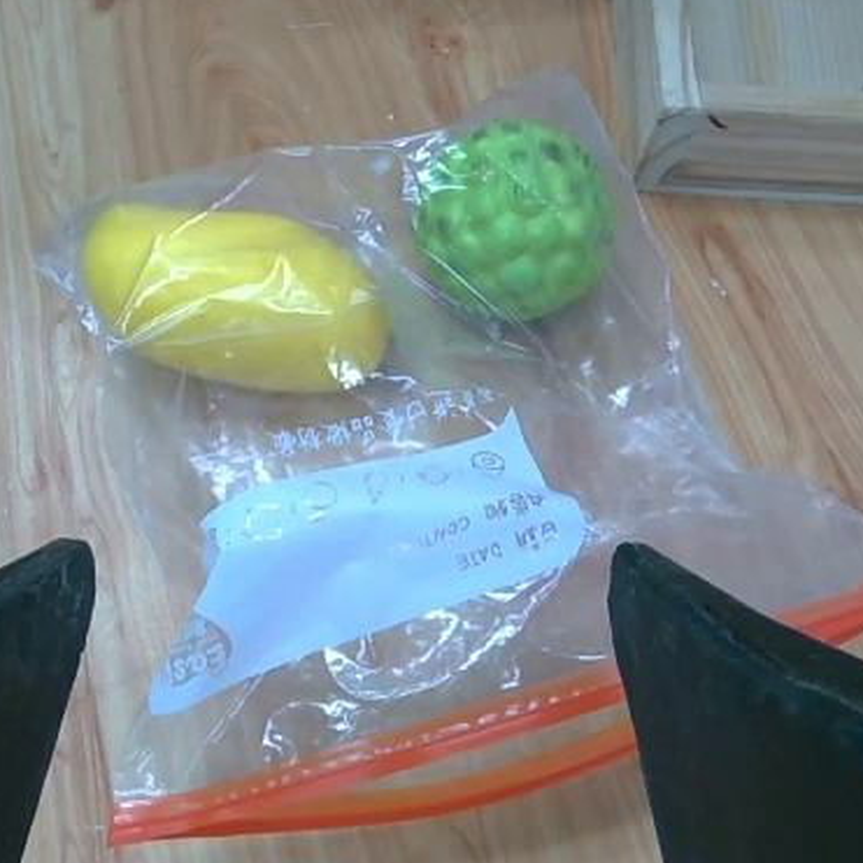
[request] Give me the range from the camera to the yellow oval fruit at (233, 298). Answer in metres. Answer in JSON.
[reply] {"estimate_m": 0.309}
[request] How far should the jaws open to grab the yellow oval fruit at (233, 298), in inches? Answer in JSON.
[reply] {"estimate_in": 2.4}
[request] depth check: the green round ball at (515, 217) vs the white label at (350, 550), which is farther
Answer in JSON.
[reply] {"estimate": "green round ball"}
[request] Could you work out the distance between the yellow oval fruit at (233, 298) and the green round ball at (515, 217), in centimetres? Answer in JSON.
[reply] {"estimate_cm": 10.2}
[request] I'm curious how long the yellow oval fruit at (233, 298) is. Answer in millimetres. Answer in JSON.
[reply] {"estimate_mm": 111}
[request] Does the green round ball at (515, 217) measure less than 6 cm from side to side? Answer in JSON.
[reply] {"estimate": false}
